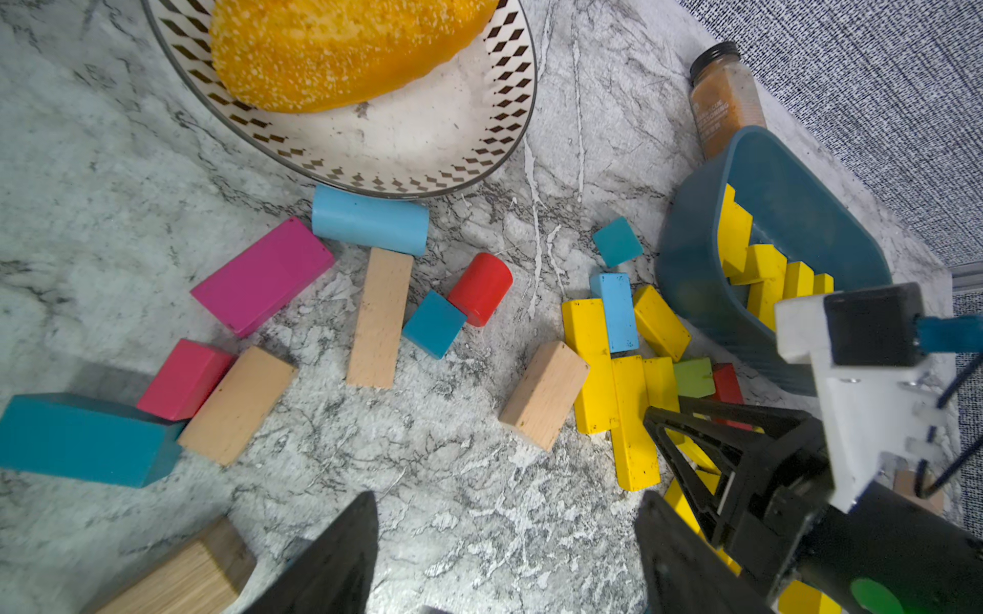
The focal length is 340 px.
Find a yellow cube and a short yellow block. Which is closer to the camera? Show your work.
Yellow cube: pixel (636, 453), depth ≈ 24.9 cm
Short yellow block: pixel (663, 331), depth ≈ 27.7 cm
Depths: 24.9 < 27.7
Answer: yellow cube
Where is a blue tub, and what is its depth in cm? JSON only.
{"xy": [804, 220], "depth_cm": 34.2}
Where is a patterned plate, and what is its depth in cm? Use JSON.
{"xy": [414, 144], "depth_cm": 22.3}
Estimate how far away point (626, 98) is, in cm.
31.4
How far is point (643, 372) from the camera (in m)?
0.261
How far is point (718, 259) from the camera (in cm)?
23.3
